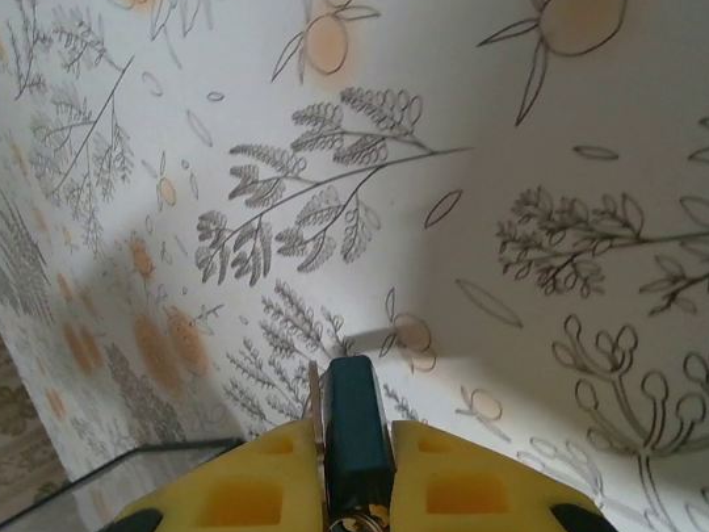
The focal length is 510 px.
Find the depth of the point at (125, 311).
23.9 cm
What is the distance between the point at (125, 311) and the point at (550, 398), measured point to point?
20.6 cm
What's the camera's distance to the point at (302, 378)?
14.7 cm
